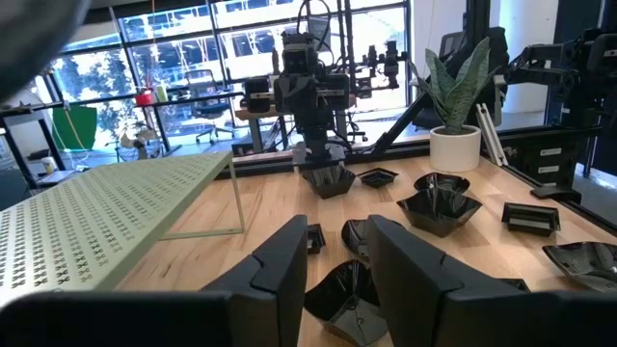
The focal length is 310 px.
side-to-side offset of the glossy black dish located at (585, 259) from fingertips
Answer in centimeters. Answer: Right: 27.9 cm.
Please tell me how far I should go up or down in the gripper's frame to center on the glossy black dish located at (585, 259). Answer in centimeters. Answer: Down: 13.8 cm.
What is the remaining forward travel for the fingers to reach the glossy black dish located at (585, 259)? Answer in centimeters. Answer: 18.1 cm.
